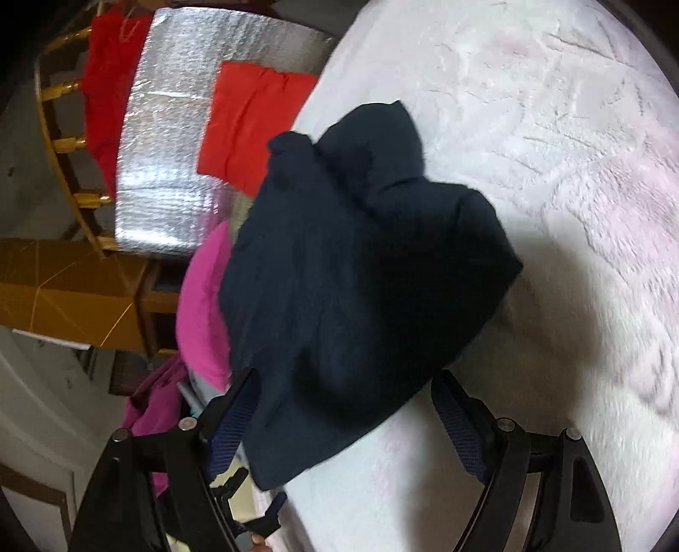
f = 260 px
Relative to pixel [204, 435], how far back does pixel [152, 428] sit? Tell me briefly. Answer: by 55.6cm
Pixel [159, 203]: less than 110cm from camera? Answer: Yep
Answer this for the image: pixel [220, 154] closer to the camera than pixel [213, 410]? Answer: Nope
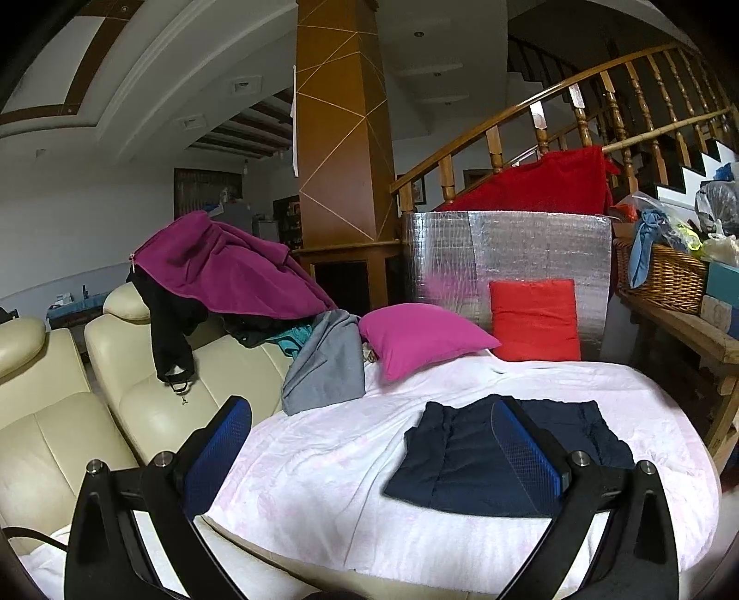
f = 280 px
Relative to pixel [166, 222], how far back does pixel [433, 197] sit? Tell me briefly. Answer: by 91.4cm
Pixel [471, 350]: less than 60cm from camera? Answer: Nope
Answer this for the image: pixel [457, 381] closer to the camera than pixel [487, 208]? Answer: Yep
